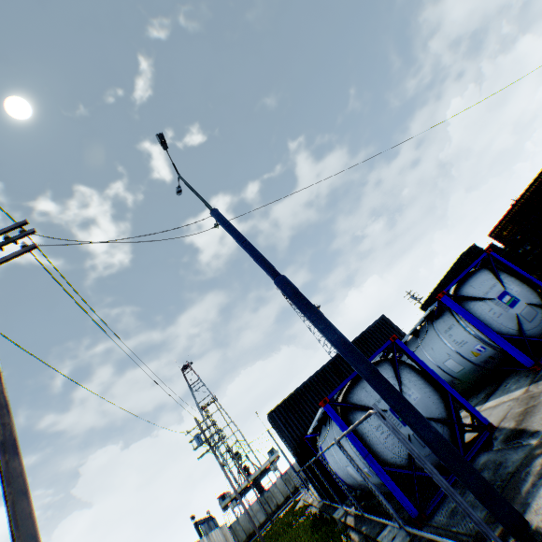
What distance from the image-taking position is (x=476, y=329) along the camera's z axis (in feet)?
29.8

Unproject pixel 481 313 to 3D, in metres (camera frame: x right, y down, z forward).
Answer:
(6.49, 1.31, 9.19)

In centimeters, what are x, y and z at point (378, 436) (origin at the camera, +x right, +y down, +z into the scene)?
(264, 403, 736)

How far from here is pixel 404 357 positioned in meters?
13.5

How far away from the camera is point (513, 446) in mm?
5873

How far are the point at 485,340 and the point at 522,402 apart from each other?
2.17 meters

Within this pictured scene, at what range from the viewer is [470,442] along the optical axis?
24.9 ft

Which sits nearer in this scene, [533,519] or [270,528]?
[533,519]

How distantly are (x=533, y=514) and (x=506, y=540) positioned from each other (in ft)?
1.65

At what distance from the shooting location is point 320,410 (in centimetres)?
866

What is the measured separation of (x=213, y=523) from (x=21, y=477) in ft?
173

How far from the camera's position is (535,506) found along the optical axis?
412 cm

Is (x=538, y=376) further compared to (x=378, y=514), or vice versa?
(x=378, y=514)

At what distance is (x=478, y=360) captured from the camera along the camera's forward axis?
9.74m

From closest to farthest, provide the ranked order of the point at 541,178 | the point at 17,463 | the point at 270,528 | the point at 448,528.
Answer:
the point at 17,463 < the point at 448,528 < the point at 541,178 < the point at 270,528

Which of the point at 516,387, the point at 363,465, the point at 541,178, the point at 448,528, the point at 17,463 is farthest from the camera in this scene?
the point at 541,178

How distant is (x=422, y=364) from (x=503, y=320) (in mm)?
3089

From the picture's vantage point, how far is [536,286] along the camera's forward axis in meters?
9.70

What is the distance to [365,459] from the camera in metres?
7.12

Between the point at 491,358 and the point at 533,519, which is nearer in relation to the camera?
the point at 533,519

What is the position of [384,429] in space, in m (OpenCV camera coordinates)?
(2.79, 3.88, 7.40)

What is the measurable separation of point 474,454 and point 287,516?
27.7m

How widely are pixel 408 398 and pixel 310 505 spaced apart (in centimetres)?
2182
